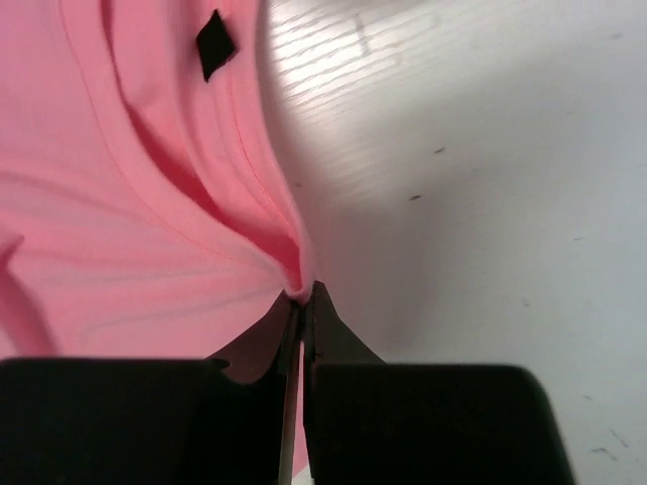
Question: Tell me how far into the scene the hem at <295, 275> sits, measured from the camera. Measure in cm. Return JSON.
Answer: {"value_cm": 17.7}

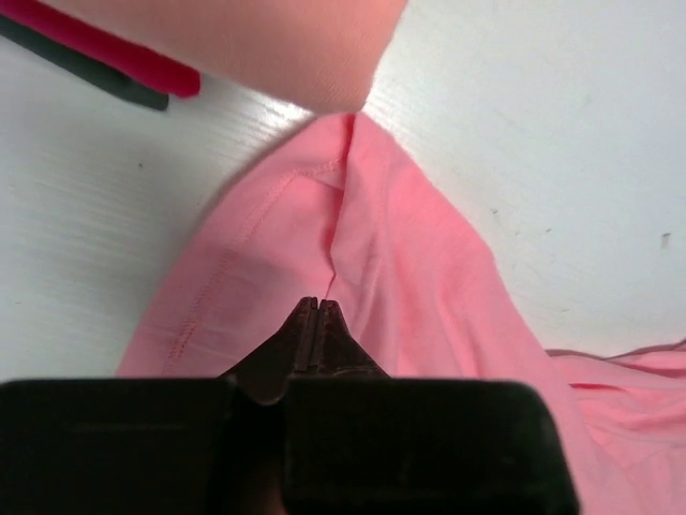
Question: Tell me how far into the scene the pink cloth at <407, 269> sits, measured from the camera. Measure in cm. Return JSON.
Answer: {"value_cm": 19.4}

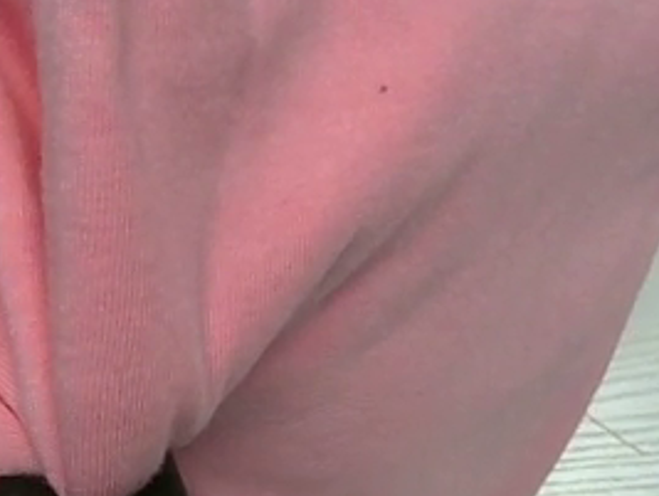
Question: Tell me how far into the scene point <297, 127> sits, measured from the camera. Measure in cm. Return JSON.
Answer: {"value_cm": 13.2}

